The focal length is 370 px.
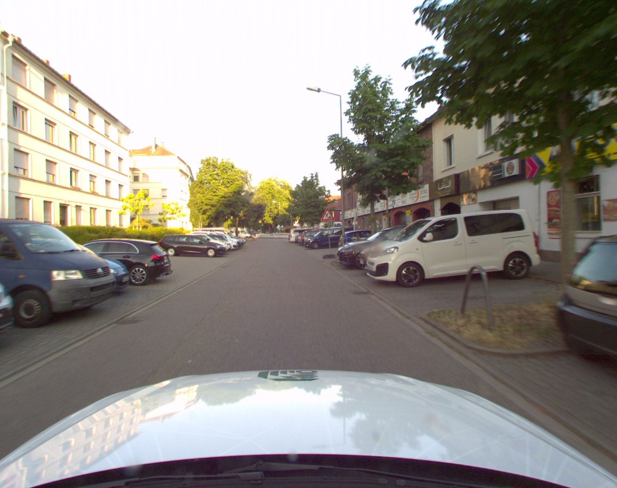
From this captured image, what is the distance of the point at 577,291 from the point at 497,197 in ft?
43.5

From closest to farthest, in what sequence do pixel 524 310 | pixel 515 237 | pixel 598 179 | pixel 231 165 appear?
pixel 524 310
pixel 515 237
pixel 598 179
pixel 231 165

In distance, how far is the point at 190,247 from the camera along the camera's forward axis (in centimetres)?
2418

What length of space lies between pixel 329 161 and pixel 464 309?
13.7 metres

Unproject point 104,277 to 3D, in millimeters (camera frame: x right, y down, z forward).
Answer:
(-4097, 654, 7074)

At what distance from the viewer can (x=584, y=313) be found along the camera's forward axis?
394 cm

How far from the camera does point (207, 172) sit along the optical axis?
36407 millimetres

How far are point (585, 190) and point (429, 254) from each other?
5788mm

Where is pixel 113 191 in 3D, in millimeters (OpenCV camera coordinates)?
(-20827, -5472, 37499)

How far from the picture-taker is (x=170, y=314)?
23.5 ft

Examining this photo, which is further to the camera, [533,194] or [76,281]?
[533,194]

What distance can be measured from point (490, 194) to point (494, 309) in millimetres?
11586

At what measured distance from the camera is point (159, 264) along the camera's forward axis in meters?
11.3

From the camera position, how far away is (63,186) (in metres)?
27.6

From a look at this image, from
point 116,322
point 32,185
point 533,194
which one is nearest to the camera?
point 116,322

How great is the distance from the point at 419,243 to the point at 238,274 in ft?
22.9

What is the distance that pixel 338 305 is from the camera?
776 centimetres

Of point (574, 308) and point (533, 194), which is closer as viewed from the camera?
point (574, 308)

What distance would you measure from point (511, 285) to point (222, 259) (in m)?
16.2

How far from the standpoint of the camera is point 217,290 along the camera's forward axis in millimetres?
9940

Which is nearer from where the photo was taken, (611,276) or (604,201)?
(611,276)

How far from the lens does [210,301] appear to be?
8.36m

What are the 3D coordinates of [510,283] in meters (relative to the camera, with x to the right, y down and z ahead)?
(5.00, 0.95, 9.58)
